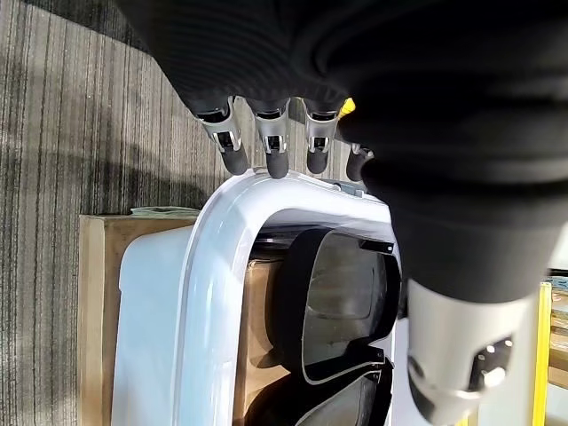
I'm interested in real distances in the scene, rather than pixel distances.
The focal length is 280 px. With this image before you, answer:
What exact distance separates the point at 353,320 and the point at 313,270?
0.163 metres

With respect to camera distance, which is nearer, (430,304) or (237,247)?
(430,304)

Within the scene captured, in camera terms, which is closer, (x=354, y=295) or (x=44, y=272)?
(x=354, y=295)

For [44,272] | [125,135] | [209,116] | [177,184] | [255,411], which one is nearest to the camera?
[209,116]

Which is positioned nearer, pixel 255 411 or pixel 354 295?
pixel 255 411

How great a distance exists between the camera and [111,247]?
298 mm

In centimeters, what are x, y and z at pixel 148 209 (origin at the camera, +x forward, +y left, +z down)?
(47.6, 24.1, -3.3)

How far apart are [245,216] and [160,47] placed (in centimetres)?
7.0

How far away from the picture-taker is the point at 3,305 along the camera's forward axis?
36.3 centimetres

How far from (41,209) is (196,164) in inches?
9.92

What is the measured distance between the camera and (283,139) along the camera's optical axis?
0.468ft

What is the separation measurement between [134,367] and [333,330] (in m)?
0.195

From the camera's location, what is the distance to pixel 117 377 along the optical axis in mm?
294

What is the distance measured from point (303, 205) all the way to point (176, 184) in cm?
42.2

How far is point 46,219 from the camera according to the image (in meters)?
0.395

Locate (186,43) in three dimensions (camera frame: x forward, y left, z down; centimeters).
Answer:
(6.7, 2.5, -4.5)

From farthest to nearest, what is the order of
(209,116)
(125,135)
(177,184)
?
(177,184), (125,135), (209,116)

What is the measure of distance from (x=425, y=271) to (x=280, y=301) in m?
0.151

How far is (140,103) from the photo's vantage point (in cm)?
48.3

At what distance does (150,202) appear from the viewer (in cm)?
49.2

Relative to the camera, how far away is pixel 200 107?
0.100 m

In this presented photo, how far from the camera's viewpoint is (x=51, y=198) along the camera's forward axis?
40.0cm

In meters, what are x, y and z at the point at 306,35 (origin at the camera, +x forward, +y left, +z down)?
(0.056, -0.003, -0.039)
